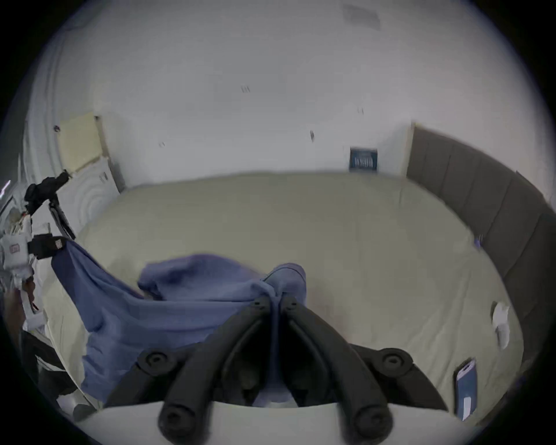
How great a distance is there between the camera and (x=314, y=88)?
649mm

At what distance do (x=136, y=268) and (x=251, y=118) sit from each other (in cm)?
85.8

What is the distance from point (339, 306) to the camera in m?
0.264

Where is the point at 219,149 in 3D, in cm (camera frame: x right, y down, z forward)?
(-34.8, -43.5, 88.1)

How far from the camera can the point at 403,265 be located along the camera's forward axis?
306 millimetres

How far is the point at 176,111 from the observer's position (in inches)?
28.89

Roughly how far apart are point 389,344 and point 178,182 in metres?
1.216

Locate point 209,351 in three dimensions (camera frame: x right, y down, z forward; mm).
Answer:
(-28, 53, 50)

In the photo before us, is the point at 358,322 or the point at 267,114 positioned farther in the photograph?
the point at 267,114

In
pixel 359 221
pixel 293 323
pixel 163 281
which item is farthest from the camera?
pixel 359 221

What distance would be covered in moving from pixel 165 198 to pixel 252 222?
1.890 feet

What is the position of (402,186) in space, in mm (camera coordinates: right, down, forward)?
(595, -175, 634)

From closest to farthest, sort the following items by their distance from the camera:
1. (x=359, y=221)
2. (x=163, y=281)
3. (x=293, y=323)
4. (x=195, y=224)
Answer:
(x=293, y=323) < (x=163, y=281) < (x=359, y=221) < (x=195, y=224)

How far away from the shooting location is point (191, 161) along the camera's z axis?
36.61 inches

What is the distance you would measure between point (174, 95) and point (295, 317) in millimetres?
1199

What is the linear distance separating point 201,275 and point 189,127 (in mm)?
930

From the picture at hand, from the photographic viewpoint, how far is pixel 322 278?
0.319 meters

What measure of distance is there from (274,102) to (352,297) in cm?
90.0

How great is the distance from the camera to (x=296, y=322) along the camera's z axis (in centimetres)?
7.3

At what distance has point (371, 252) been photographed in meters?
0.356

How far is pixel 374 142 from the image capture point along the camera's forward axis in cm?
77.5

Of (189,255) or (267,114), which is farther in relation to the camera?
(267,114)
